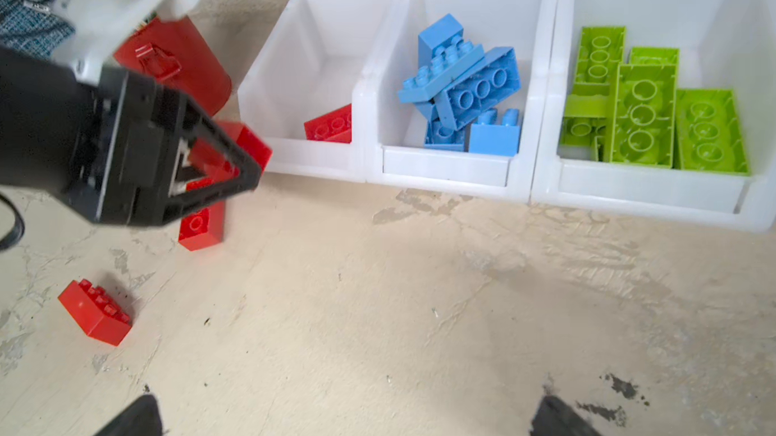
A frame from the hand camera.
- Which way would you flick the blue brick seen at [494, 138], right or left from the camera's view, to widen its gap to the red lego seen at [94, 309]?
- right
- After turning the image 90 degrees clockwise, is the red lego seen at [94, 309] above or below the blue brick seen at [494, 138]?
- above
